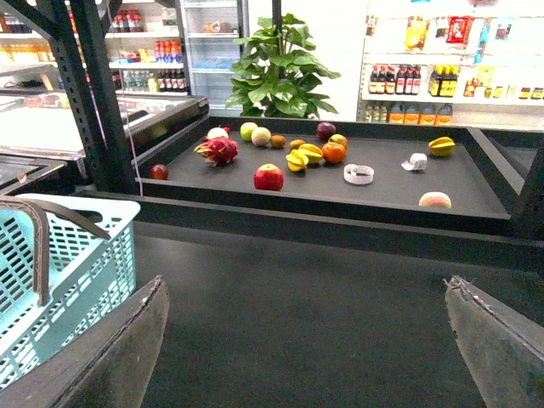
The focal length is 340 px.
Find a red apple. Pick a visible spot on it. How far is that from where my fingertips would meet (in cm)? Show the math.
Where the fingertips would meet: at (299, 284), depth ≈ 10.0 cm
Red apple: at (267, 178), depth ≈ 106.1 cm
Forward = object depth - fingertip depth = 106.1 - 10.0 = 96.1 cm
Right of the fingertips ≈ -2.4 cm
Down from the fingertips ≈ -11.6 cm
Distance = √(forward² + right² + down²) = √(96.1² + (-2.4)² + (-11.6)²) = 96.8 cm
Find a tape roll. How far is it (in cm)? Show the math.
Position in the image: (355, 174)
Edge pixels: (344, 173), (373, 176)
Apparent span = √((373 - 344)² + (176 - 173)²) = 29 px
True span ≈ 9.6 cm
Distance from the camera = focal length · true span / apparent span = 340 · 9.6 / 29 = 112.6 cm
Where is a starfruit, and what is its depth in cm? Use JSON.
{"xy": [443, 146], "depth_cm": 129.0}
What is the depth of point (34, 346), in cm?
40.1
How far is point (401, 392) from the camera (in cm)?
50.7
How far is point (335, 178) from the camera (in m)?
1.167
